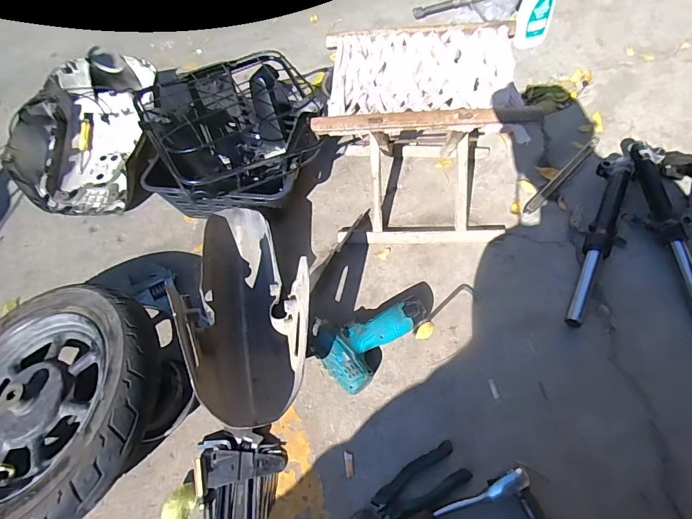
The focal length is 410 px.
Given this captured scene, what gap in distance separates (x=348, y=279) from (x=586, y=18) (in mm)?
911

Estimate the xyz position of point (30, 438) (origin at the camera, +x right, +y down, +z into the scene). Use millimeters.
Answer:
(-401, 227, 517)

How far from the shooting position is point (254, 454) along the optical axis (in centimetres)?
56.8

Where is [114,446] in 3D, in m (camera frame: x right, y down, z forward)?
(-0.280, 0.227, 0.494)

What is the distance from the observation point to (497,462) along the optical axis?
537mm

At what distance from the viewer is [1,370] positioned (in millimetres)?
570

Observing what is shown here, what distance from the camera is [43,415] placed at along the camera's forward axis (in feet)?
1.75

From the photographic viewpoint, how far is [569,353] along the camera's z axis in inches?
23.90

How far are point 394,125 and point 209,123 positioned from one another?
441 millimetres

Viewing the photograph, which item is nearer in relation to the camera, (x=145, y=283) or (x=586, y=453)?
(x=586, y=453)

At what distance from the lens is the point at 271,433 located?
23.23 inches

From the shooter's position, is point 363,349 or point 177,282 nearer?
point 363,349

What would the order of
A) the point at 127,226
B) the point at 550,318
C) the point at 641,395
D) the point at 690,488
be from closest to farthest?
the point at 690,488 < the point at 641,395 < the point at 550,318 < the point at 127,226

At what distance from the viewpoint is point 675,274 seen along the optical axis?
0.63 metres

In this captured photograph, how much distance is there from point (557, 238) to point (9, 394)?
84.8 cm

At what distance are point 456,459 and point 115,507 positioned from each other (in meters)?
0.46

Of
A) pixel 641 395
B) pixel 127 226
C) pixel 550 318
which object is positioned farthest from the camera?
pixel 127 226

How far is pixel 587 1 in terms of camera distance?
3.398 ft

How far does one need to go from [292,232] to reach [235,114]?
29.4 centimetres

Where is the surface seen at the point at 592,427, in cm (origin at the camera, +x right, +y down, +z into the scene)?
(33.3, 22.7, 55.2)

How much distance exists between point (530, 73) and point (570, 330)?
61.0cm

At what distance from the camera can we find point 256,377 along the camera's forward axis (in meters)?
0.61

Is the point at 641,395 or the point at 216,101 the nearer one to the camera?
the point at 641,395
